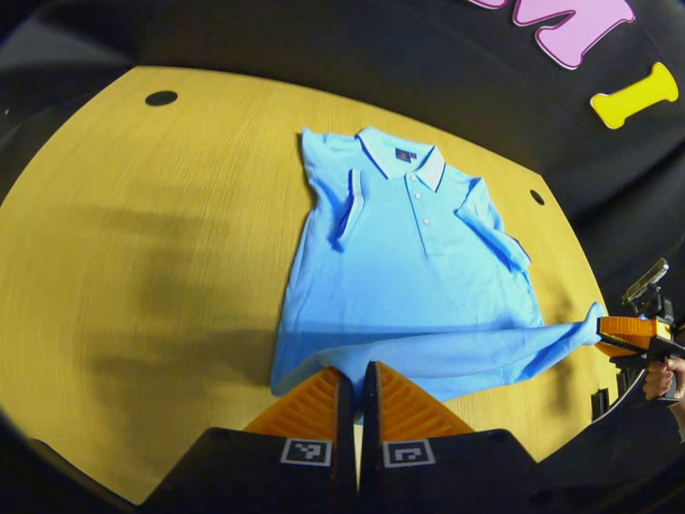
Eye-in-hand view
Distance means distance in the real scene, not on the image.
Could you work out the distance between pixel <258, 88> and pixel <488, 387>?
I'd say 632mm.

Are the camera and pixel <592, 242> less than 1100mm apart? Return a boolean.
True

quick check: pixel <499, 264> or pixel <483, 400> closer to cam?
Pixel <483, 400> is closest.

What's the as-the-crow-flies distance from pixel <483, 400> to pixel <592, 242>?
Best guess: 824mm.

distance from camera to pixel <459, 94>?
Estimated at 439mm.

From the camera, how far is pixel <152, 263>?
Looks like 232mm.

